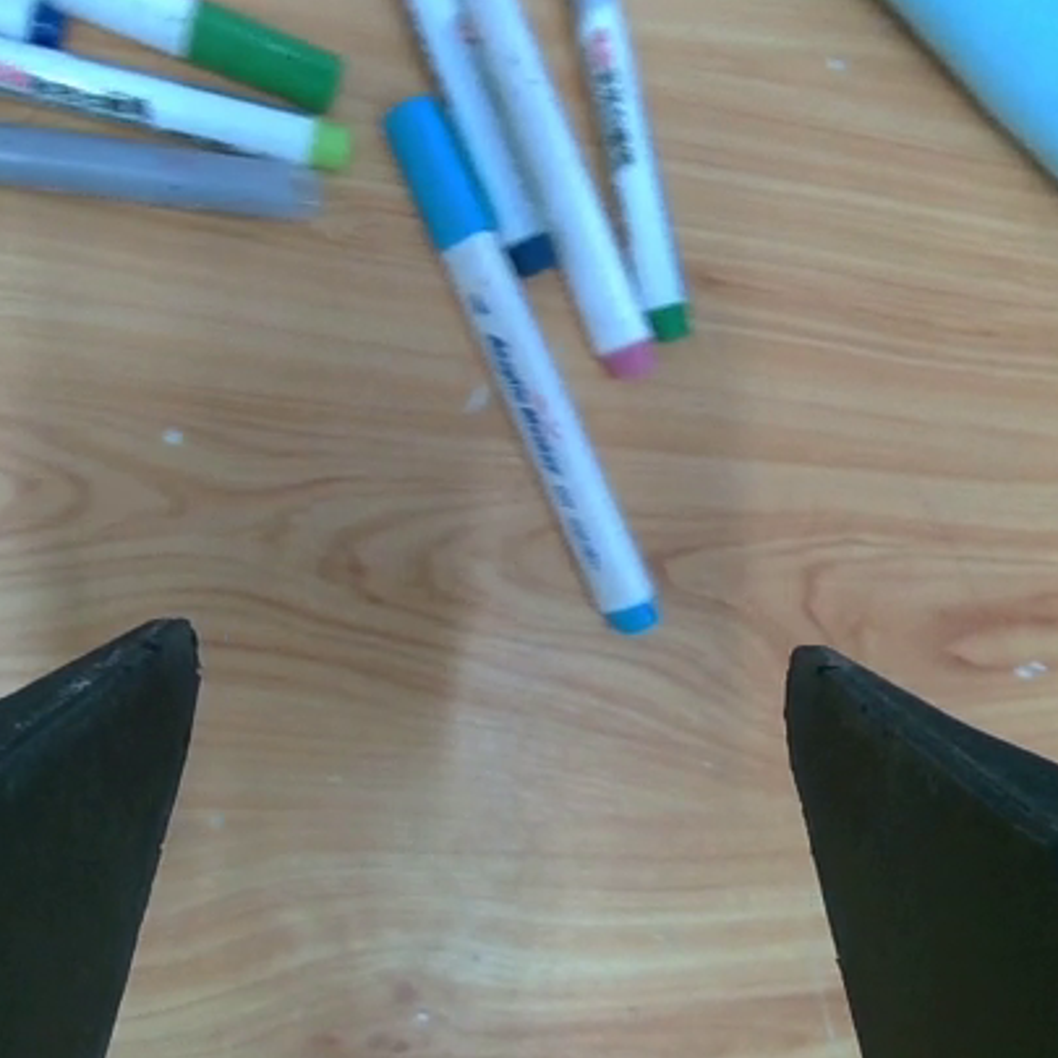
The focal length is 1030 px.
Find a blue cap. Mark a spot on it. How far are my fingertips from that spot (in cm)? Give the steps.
Where the fingertips would meet: pixel (486, 656), depth: about 14.9 cm
Blue cap: pixel (434, 165), depth: about 21.2 cm
Forward = object depth - fingertip depth = 21.2 - 14.9 = 6.3 cm
Right of the fingertips: about -1.1 cm
Down from the fingertips: about -9.4 cm
Straight-line distance = sqrt(forward^2 + right^2 + down^2) = sqrt(6.3^2 + (-1.1)^2 + (-9.4)^2) = 11.4 cm
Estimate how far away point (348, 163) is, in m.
0.215
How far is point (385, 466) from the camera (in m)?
0.218
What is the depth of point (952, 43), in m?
0.244
